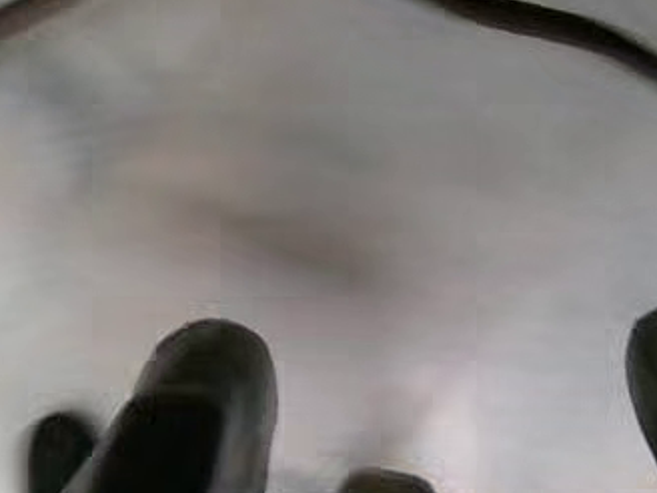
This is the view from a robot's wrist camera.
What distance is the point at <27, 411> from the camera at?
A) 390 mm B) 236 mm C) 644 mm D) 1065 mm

C)

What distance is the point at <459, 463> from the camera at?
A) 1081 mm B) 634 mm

B)

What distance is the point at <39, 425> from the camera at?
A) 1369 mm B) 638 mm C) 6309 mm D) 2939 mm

B)

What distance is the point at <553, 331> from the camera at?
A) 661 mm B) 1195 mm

A)

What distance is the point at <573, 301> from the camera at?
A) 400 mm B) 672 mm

B)

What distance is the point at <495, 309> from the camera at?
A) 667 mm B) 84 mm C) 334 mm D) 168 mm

A)

